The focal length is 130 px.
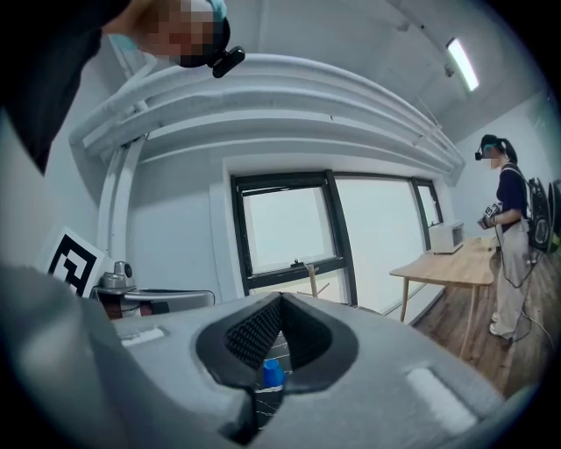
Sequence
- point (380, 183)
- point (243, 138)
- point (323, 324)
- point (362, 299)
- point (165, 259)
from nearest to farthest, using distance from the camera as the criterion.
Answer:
point (323, 324)
point (165, 259)
point (243, 138)
point (362, 299)
point (380, 183)

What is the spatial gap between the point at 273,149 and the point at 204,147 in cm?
50.9

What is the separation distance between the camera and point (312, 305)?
8.2cm

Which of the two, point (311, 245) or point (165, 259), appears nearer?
point (165, 259)

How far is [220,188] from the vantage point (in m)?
0.770

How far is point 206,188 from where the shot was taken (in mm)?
762

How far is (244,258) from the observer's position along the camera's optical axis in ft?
3.241

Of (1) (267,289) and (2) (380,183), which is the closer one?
(1) (267,289)

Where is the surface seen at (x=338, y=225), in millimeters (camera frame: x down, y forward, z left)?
(1, 1154, -520)

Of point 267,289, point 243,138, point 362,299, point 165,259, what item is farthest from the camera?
point 362,299

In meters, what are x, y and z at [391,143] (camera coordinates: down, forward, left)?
(-0.957, 1.122, -1.269)

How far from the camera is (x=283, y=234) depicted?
45.87 inches

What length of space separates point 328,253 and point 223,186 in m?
1.059

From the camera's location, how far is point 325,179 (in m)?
1.224

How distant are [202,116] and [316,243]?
130.7 cm

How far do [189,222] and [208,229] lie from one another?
0.437 feet

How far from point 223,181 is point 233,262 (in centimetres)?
51.7

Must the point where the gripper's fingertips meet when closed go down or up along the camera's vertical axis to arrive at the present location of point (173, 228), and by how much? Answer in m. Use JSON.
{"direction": "up", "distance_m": 0.036}

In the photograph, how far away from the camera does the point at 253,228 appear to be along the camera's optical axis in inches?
44.46

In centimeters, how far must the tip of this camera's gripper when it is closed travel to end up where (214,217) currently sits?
74.9

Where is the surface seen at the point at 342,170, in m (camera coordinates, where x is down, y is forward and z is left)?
(-0.594, 1.290, -0.649)

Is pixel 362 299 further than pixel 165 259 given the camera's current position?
Yes

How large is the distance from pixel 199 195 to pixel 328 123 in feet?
3.699

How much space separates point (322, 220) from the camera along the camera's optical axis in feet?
4.092

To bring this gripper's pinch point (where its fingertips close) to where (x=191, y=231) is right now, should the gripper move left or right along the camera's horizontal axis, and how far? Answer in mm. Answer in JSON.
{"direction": "left", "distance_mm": 538}

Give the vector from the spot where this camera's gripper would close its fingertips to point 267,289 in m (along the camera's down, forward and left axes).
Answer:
(0.486, 0.937, 0.112)

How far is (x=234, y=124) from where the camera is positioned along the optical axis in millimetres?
787
